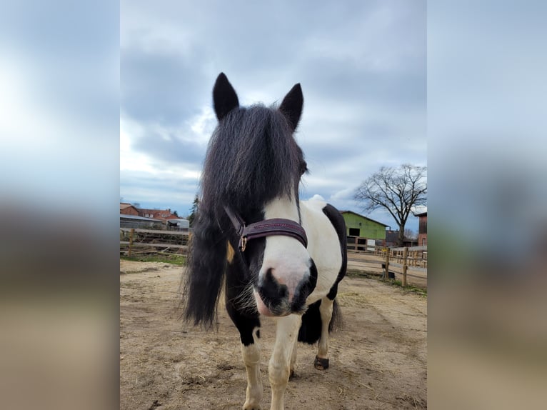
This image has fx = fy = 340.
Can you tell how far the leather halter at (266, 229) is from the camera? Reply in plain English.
The leather halter at (266, 229) lies at roughly 79.6cm from the camera.

